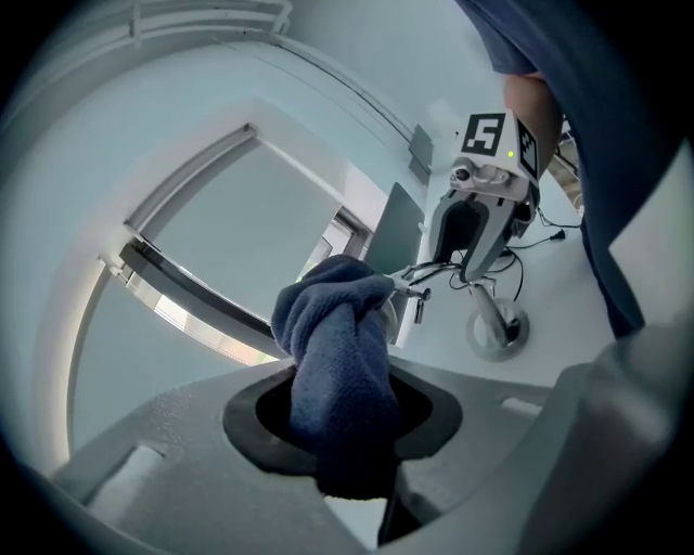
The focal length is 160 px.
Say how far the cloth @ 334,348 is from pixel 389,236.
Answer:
546 mm
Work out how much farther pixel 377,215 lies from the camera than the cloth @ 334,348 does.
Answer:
787 mm
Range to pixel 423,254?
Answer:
646 mm
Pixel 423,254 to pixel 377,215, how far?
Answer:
356 mm
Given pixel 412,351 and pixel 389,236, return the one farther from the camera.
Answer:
pixel 389,236
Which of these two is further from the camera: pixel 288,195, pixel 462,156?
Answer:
pixel 288,195
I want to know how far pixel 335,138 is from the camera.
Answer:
679 mm
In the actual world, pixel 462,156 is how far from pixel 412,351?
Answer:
491 mm
